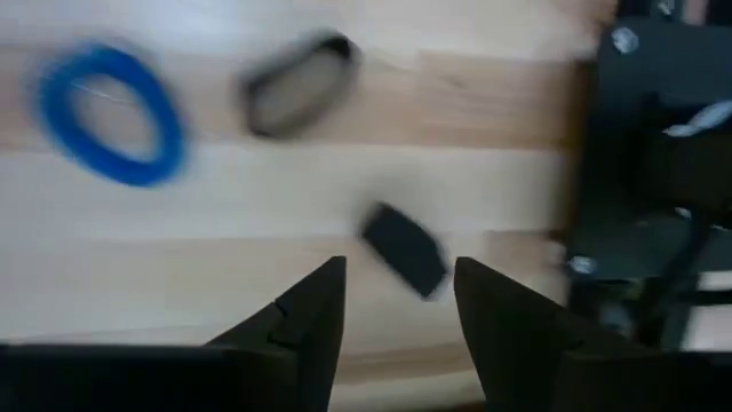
- How far should I advance the hand so its fingertips are level with the small black clip at x=405, y=248?
- In the pointing direction, the distance still to close between the jaws and the small black clip at x=405, y=248 is 6.8 cm.
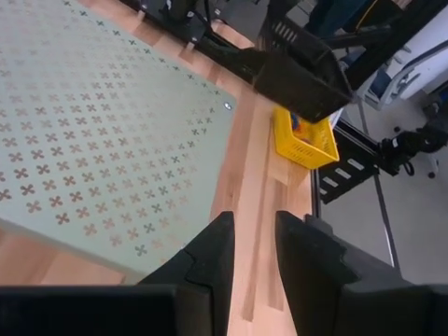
- How far should I advance the hand so its fingertips are level with the basket at x=302, y=76?
- In the pointing direction, the distance still to close between the jaws and the basket at x=302, y=76 is 23.2 cm.
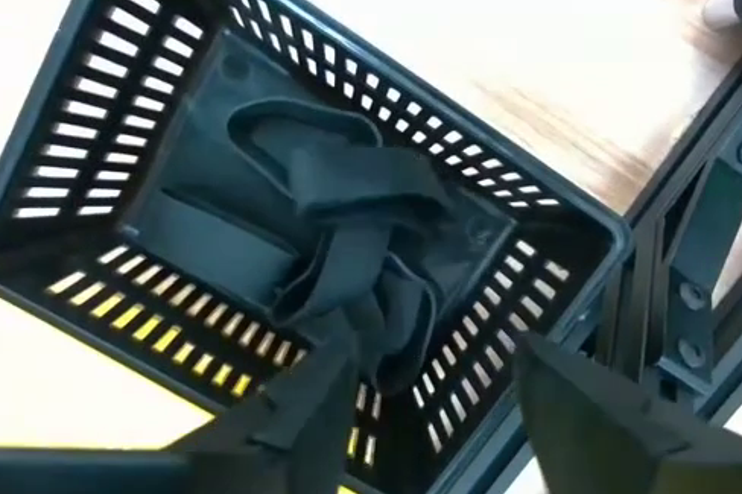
- How far should I advance the hand so its fingertips are level with the black slotted basket at x=84, y=157?
- In the pointing direction, the distance still to close between the jaws and the black slotted basket at x=84, y=157 is 5.6 cm.
